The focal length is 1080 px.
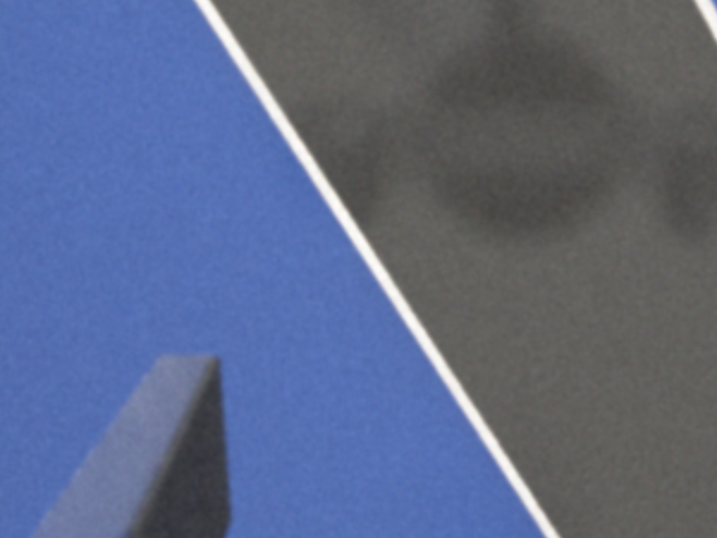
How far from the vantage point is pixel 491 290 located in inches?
7.25

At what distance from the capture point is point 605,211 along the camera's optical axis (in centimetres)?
17.8

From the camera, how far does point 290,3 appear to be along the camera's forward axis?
0.569 ft

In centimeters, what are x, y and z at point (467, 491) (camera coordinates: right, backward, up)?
(2.1, -20.6, -4.2)

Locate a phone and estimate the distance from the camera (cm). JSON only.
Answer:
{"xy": [538, 137], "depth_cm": 17.5}

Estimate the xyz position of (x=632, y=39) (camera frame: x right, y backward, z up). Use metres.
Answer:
(0.044, -0.168, 0.037)

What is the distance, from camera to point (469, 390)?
0.625 feet

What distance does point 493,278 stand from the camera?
18.4 centimetres

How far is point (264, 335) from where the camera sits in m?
0.20

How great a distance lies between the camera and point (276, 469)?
0.21 metres

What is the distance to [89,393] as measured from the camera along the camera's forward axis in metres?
0.21
